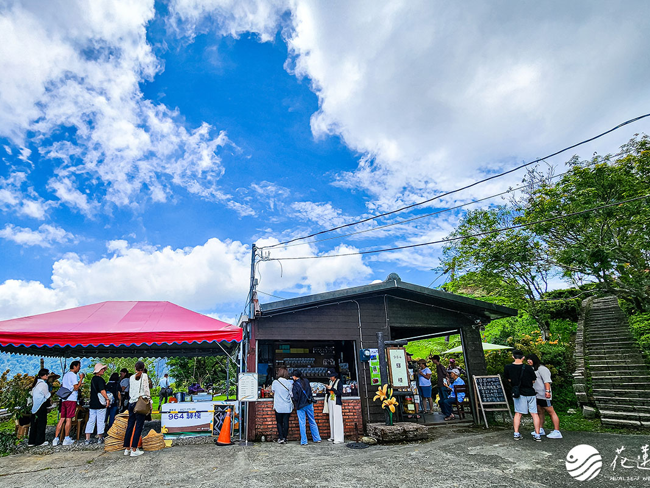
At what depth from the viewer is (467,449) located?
7076 millimetres

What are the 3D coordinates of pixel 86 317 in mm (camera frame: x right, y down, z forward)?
(-5735, 1770, 9002)

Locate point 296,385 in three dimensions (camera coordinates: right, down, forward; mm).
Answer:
(-610, 3072, 8188)

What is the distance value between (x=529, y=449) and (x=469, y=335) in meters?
4.51

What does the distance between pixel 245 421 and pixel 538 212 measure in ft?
33.9

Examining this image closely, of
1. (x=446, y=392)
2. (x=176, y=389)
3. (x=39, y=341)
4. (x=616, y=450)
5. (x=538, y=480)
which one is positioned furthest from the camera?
(x=176, y=389)

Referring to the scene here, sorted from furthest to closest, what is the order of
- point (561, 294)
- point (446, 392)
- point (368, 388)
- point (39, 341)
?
point (561, 294), point (446, 392), point (368, 388), point (39, 341)

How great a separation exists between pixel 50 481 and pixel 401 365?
6.85 m

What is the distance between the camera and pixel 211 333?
8297mm

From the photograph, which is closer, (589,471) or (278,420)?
(589,471)

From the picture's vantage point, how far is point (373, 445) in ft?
25.4

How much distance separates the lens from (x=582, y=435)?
7.91 m

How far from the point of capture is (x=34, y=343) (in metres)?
7.74

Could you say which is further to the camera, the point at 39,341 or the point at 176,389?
the point at 176,389

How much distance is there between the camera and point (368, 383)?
9.44 metres

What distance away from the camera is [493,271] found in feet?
44.9

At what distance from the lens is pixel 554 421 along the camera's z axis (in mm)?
7476

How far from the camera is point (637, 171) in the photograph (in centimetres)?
1056

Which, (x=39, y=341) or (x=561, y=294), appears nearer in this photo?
(x=39, y=341)

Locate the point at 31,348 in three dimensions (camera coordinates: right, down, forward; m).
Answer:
(-6.77, 2.42, 8.65)

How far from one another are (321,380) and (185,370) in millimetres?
9593

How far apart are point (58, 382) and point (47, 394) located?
210 centimetres

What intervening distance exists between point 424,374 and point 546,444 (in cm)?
463
